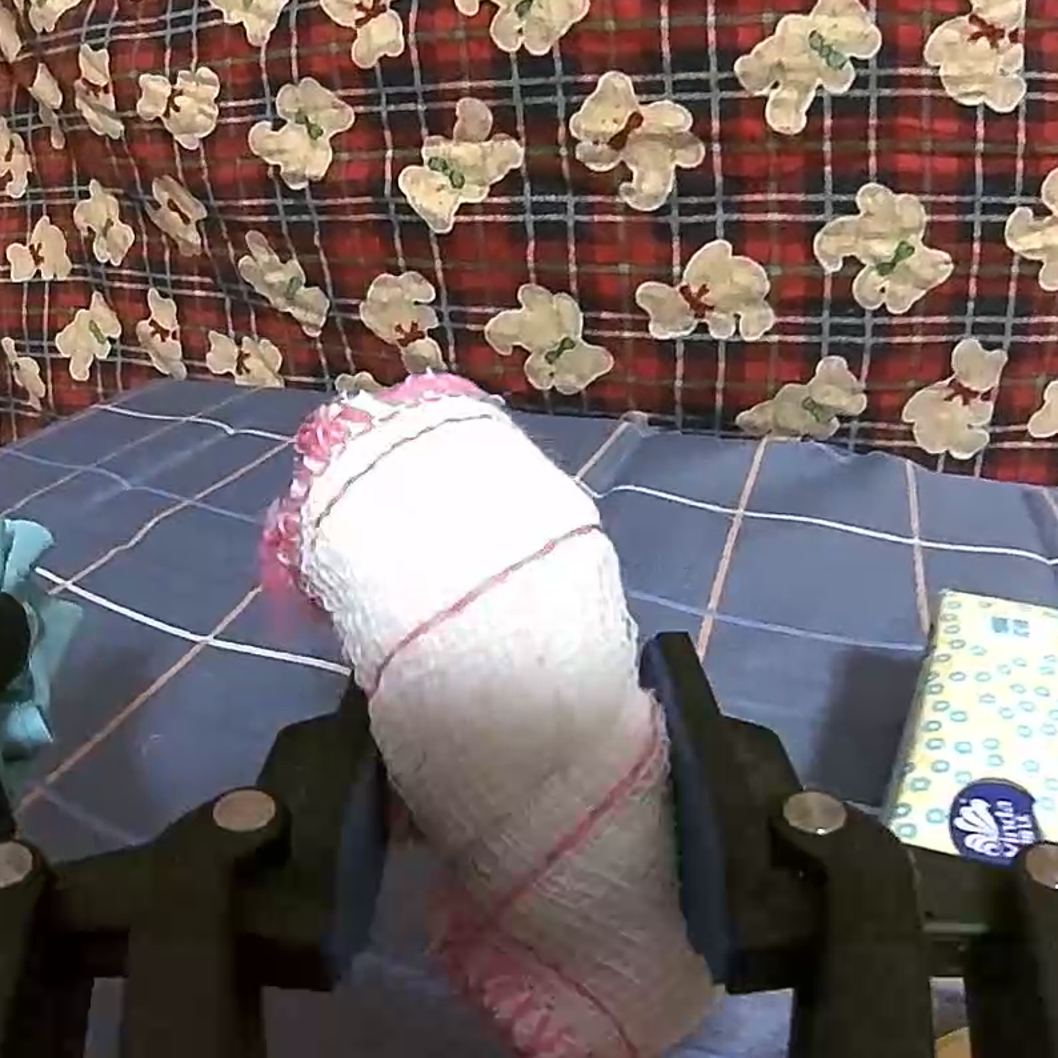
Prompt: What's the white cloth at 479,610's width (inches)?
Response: approx. 1.3 inches

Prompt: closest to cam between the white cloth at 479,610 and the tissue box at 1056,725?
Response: the white cloth

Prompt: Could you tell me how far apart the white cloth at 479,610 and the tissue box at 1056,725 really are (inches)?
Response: approx. 6.3 inches

